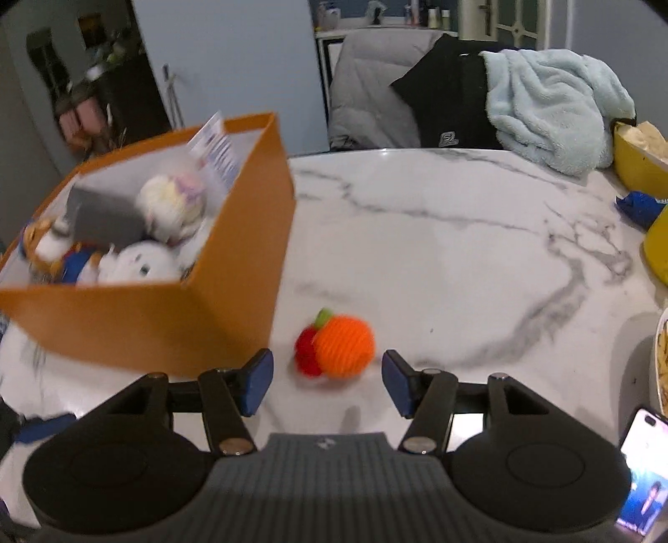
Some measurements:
How does the orange box @ (x=212, y=319) compare with the light-blue towel @ (x=553, y=102) in distance from the camera? Select farther or closer.
(A) closer
(B) farther
A
Is the crocheted orange-and-red fruit toy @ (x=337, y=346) narrower than 1 inch or not?
(A) No
(B) Yes
A
If the robot picked up the crocheted orange-and-red fruit toy, would it need to carry it left or right to reach the light-blue towel @ (x=553, y=102)?
(A) left
(B) right
B
Assuming the light-blue towel @ (x=553, y=102) stays put, should the orange box @ (x=212, y=319) be carried down or up in the picture to reach it?
(A) up
(B) down
A
In which horizontal direction must the orange box @ (x=212, y=319) be translated to be centred in the frame?
(A) right
(B) left
A
